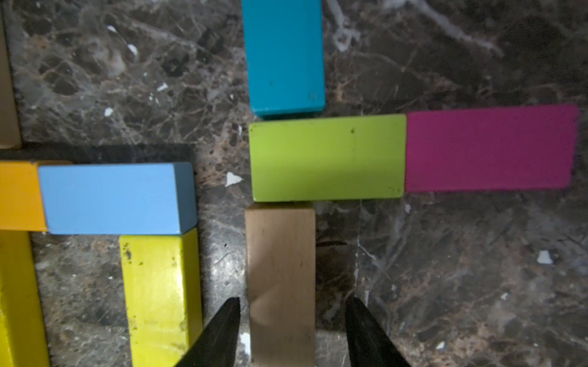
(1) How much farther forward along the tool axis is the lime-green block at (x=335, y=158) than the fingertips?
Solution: 0.014m.
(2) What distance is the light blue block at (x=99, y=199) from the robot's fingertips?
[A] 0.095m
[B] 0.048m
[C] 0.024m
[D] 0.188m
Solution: A
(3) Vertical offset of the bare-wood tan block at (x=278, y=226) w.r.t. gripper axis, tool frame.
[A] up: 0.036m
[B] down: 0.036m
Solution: A
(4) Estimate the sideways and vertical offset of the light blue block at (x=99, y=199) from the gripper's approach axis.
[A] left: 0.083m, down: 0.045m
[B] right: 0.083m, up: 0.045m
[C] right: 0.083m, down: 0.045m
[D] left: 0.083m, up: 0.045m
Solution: D
